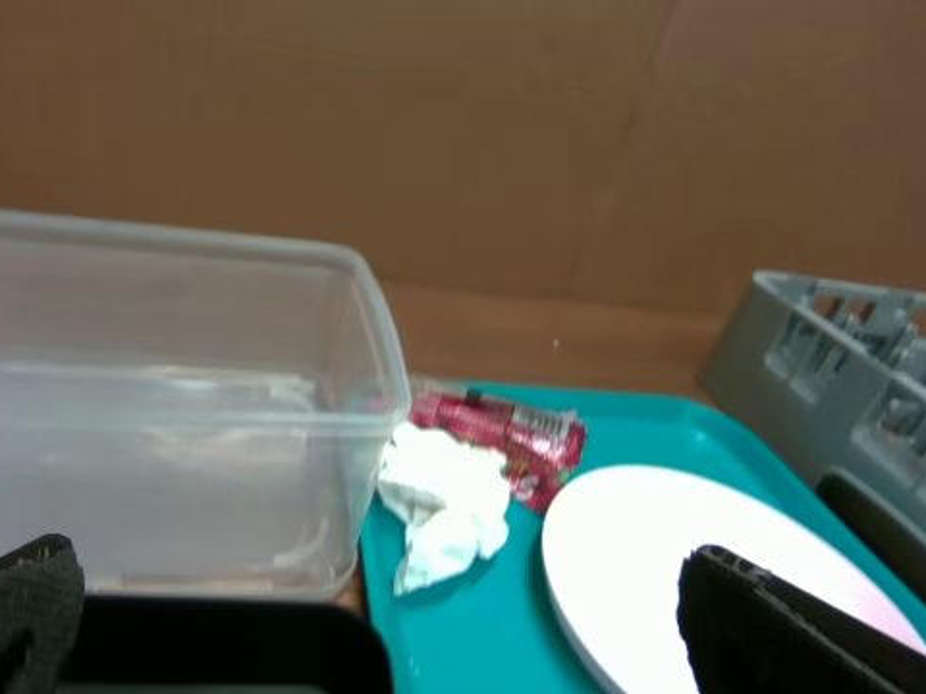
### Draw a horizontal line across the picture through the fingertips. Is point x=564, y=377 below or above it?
above

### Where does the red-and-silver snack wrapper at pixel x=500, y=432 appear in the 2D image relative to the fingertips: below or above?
above

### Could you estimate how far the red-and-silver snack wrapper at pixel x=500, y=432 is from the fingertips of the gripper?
28.9 centimeters

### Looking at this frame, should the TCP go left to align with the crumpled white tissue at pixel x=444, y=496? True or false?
false

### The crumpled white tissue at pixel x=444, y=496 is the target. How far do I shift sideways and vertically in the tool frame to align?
right: 3.1 centimeters, down: 13.5 centimeters

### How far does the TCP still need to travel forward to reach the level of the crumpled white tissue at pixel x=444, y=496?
18.2 centimeters

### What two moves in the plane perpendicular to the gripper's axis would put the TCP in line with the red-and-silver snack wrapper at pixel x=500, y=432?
right: 7.0 centimeters, down: 13.8 centimeters

